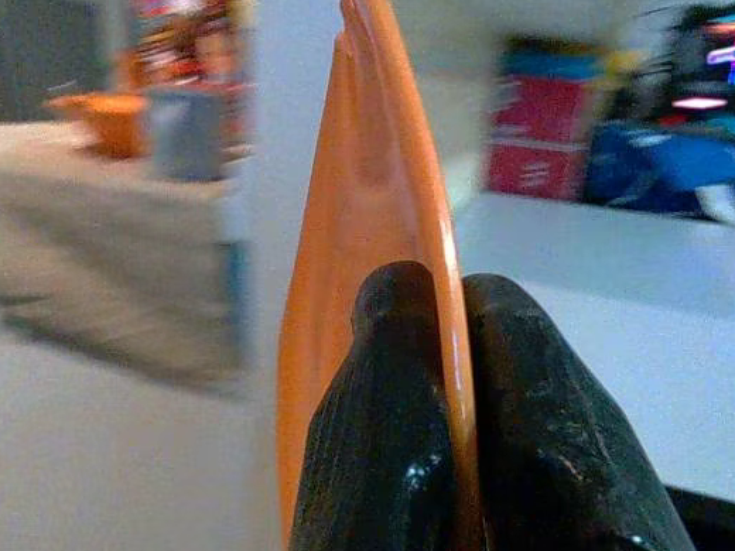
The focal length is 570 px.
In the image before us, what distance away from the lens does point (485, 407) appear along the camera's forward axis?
6.4 centimetres

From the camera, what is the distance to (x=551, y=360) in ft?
0.212

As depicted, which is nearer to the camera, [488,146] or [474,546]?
[474,546]

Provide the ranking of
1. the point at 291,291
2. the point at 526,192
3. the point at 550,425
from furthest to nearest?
the point at 526,192
the point at 291,291
the point at 550,425

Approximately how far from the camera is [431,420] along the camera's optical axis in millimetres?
60

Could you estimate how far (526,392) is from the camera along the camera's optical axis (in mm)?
61

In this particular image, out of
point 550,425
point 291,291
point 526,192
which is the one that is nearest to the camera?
point 550,425

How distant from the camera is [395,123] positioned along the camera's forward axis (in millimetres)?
91

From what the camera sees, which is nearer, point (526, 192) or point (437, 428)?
point (437, 428)

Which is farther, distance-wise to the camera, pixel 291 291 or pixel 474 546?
pixel 291 291

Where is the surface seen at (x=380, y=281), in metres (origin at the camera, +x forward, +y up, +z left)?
(0.083, -0.001, -0.002)

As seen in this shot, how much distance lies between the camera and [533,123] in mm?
885

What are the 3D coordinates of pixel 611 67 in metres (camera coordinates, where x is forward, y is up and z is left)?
(0.891, 0.337, -0.394)

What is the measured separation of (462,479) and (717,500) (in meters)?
0.291

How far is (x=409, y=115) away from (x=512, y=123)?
34.02 inches

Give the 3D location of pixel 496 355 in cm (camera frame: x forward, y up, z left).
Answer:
(6.7, -0.9, -1.5)

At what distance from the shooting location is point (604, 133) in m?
0.907

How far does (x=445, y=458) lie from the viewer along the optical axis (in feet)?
0.195

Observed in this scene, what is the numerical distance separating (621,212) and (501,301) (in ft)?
2.808

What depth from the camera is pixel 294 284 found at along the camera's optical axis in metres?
0.223

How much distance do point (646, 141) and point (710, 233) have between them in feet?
0.641
